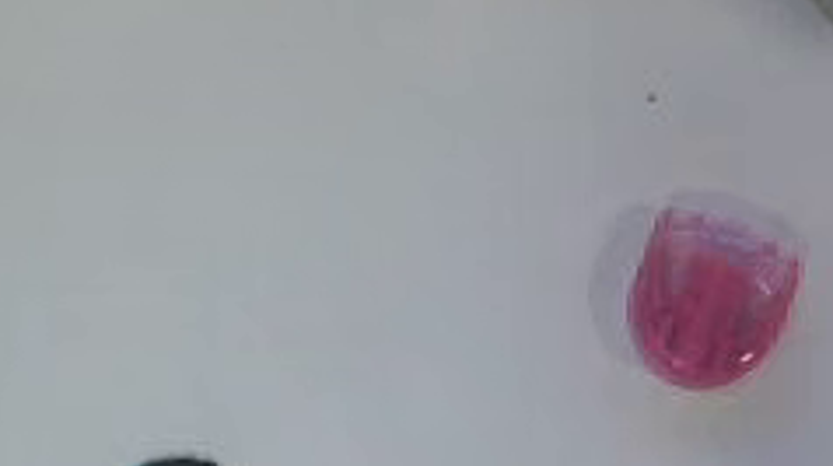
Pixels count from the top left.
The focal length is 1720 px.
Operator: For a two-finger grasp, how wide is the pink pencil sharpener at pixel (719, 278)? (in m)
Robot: ~0.037 m
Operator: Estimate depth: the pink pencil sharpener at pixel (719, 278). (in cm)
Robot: ~41.1 cm
